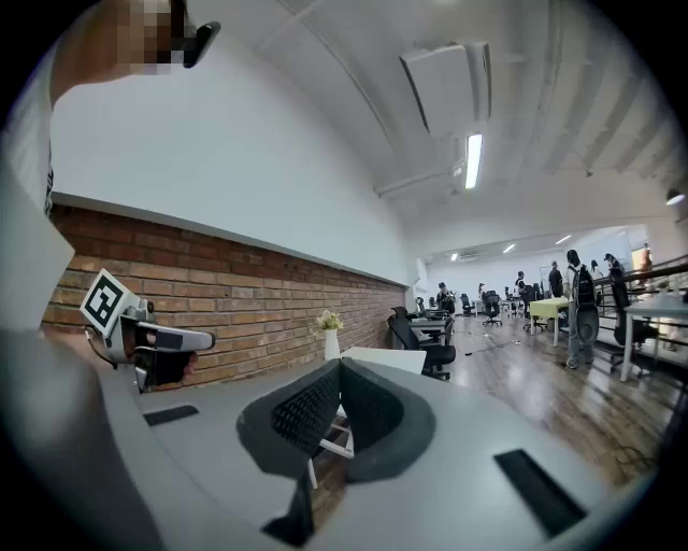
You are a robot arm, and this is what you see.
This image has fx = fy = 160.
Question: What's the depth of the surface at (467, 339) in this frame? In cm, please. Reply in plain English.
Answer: The surface at (467, 339) sits 312.6 centimeters from the camera.

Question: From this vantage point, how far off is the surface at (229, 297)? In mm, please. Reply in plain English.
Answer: The surface at (229, 297) sits 640 millimeters from the camera.

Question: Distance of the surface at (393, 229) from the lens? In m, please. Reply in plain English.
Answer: The estimated depth of the surface at (393, 229) from the camera is 2.853 meters.

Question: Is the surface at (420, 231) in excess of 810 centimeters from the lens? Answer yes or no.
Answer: no

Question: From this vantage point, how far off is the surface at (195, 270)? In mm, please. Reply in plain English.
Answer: The depth of the surface at (195, 270) is 526 millimeters.

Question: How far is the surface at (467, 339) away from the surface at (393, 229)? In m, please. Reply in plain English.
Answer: A string stretched from the surface at (467, 339) to the surface at (393, 229) would measure 3.041 meters.

